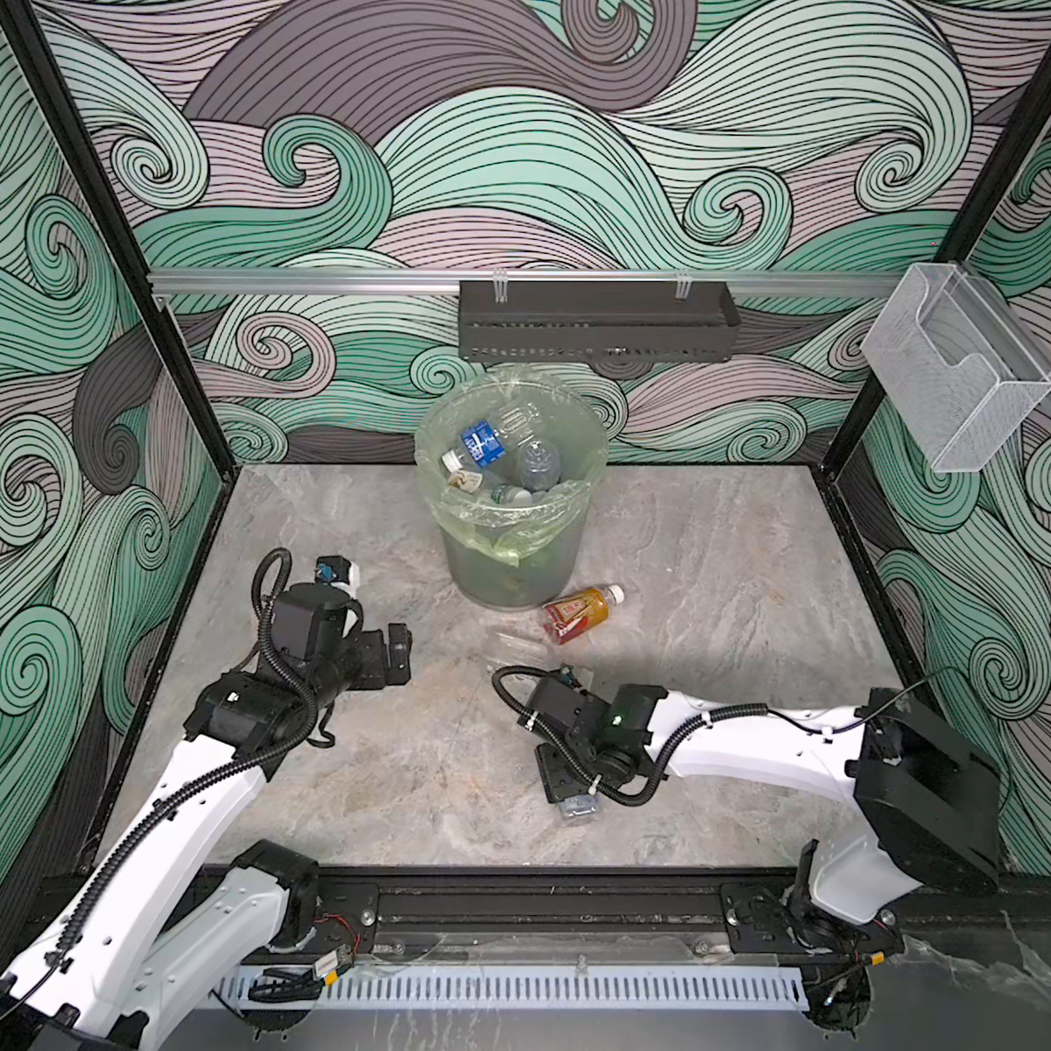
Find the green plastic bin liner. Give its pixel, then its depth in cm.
(574, 417), 94.4 cm
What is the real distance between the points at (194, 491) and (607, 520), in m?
0.756
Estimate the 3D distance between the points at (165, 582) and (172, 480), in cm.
17.4
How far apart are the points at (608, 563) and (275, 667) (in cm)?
65.4
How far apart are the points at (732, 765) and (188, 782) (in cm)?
42.8
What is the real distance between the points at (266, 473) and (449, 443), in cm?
45.4
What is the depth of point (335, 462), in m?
1.267
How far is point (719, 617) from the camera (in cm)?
102.1
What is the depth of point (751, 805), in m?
0.838
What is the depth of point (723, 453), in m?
1.263
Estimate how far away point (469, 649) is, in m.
0.984
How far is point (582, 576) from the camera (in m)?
1.073
